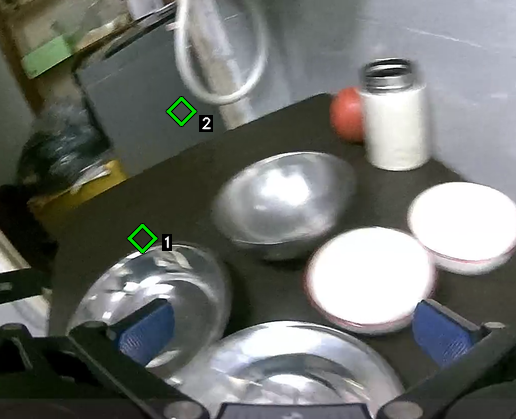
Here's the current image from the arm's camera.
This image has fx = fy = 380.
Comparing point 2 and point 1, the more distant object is point 2.
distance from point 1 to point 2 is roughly 791 mm
